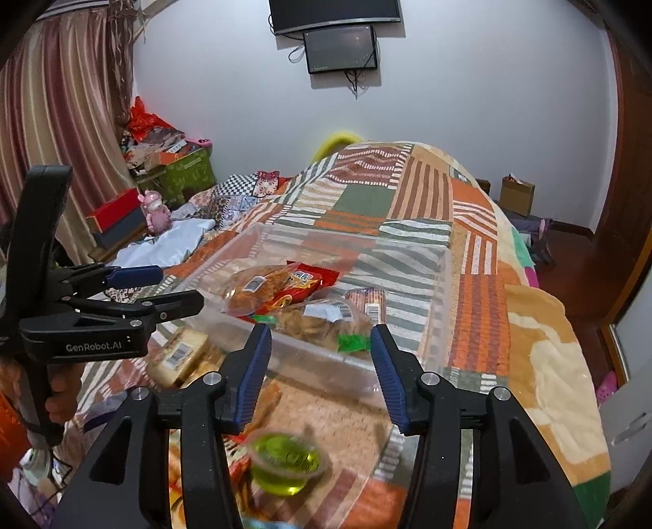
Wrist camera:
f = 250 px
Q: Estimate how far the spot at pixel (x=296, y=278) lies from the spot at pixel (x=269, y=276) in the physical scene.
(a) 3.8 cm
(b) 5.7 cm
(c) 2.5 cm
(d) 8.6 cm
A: (a)
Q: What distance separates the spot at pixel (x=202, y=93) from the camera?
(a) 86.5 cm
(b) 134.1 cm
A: (b)
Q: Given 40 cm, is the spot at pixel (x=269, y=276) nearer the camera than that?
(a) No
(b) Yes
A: (b)
